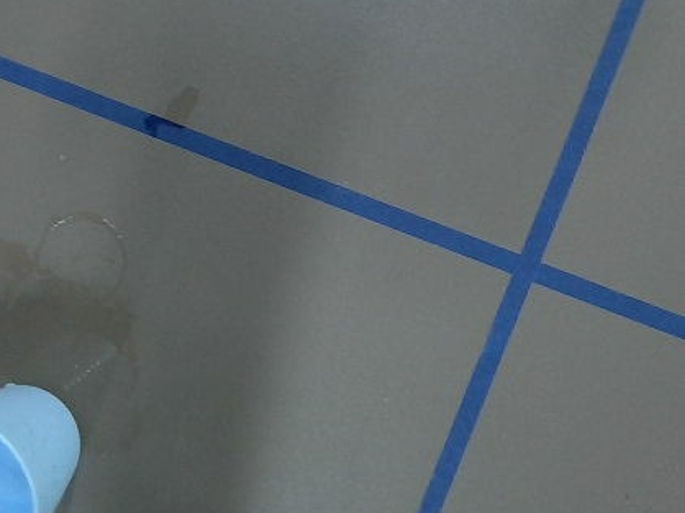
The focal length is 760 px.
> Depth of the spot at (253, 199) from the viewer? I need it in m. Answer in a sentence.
It's 0.358 m away.
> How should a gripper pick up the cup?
Gently, by its sides
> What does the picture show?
A light blue cup lies on its side at the edge of a grey surface marked with crossing blue lines and some wet stains.
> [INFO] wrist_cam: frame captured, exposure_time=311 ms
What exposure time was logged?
311 ms
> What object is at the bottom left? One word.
Cup
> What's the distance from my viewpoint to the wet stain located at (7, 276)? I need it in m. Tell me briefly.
0.360 m, roughly.
